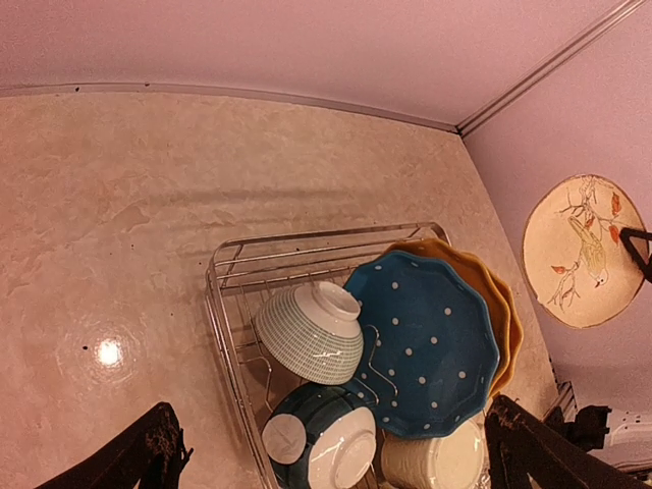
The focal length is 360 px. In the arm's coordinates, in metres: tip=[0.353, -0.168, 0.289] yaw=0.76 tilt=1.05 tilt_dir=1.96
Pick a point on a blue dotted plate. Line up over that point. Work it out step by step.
Blue dotted plate: pixel (424, 321)
Spot straight below the gripper: (180, 414)
Gap right in the image: about 0.201 m
Gap up in the image: about 0.091 m
Image right, in the arm's axes = (cos(yaw), sin(yaw)) = (cos(0.76), sin(0.76)) = (0.725, 0.689)
Image up, in the arm's axes = (-sin(yaw), cos(yaw)) = (-0.689, 0.725)
Move = gap right * image right + gap up * image up = 0.201 * (0.725, 0.689) + 0.091 * (-0.689, 0.725) = (0.083, 0.204) m
New position = tip + move = (0.353, -0.168) + (0.083, 0.204) = (0.436, 0.036) m
Length of the move = sqrt(0.083^2 + 0.204^2) = 0.220 m
Already lined up (within 0.02 m)? 0.220 >= 0.02, so no
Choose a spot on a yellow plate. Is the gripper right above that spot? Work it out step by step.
Yellow plate: pixel (467, 265)
Spot straight below the gripper: (180, 414)
Gap right in the image: about 0.216 m
Gap up in the image: about 0.134 m
Image right, in the arm's axes = (cos(yaw), sin(yaw)) = (cos(0.76), sin(0.76)) = (0.725, 0.689)
Image up, in the arm's axes = (-sin(yaw), cos(yaw)) = (-0.689, 0.725)
Move = gap right * image right + gap up * image up = 0.216 * (0.725, 0.689) + 0.134 * (-0.689, 0.725) = (0.064, 0.246) m
New position = tip + move = (0.353, -0.168) + (0.064, 0.246) = (0.417, 0.078) m
Length of the move = sqrt(0.064^2 + 0.246^2) = 0.254 m
Lined up (within 0.02 m)? 0.254 >= 0.02, so no
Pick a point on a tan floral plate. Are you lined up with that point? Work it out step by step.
Tan floral plate: pixel (583, 275)
Spot straight below the gripper: (180, 414)
Gap right in the image: about 0.416 m
Gap up in the image: about 0.139 m
Image right, in the arm's axes = (cos(yaw), sin(yaw)) = (cos(0.76), sin(0.76)) = (0.725, 0.689)
Image up, in the arm's axes = (-sin(yaw), cos(yaw)) = (-0.689, 0.725)
Move = gap right * image right + gap up * image up = 0.416 * (0.725, 0.689) + 0.139 * (-0.689, 0.725) = (0.206, 0.387) m
New position = tip + move = (0.353, -0.168) + (0.206, 0.387) = (0.559, 0.219) m
Length of the move = sqrt(0.206^2 + 0.387^2) = 0.438 m
Lined up (within 0.02 m)? 0.438 >= 0.02, so no
